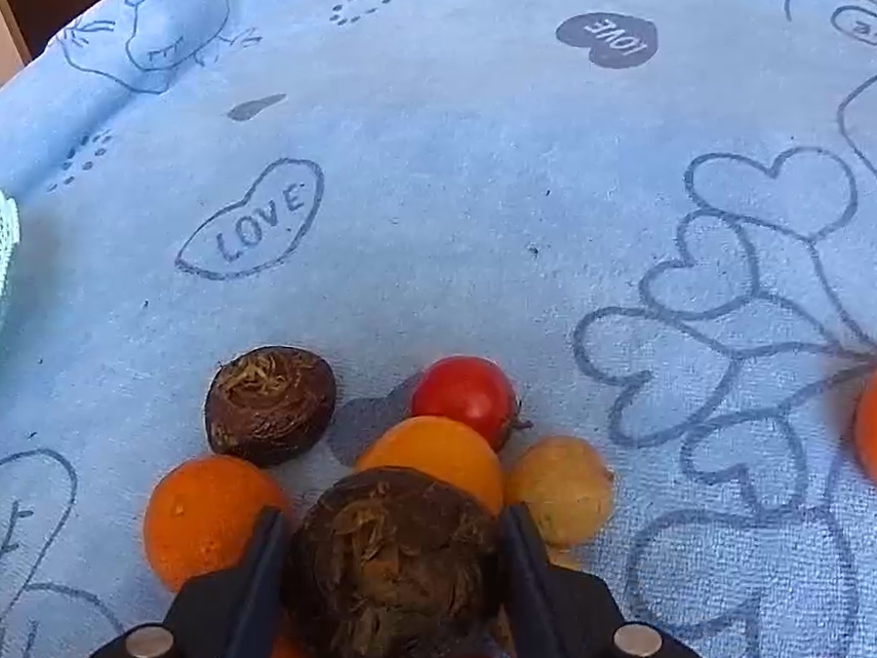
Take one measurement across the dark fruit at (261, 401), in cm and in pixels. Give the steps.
Physical size ≈ 3.6 cm
Endpoints: (210, 389), (329, 419)
Size in the image = √((329 − 210)² + (419 − 389)²) = 123 px
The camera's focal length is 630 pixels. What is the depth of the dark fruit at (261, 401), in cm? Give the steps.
Distance from the camera = focal length × physical size ÷ size in the image = 630 × 3.6 ÷ 123 = 18.4 cm
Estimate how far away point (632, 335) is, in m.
0.183
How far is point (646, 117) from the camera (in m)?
0.257
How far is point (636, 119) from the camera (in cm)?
25.6
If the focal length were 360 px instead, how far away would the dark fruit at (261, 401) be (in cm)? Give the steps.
Distance from the camera = focal length × physical size ÷ size in the image = 360 × 3.6 ÷ 123 = 10.5 cm
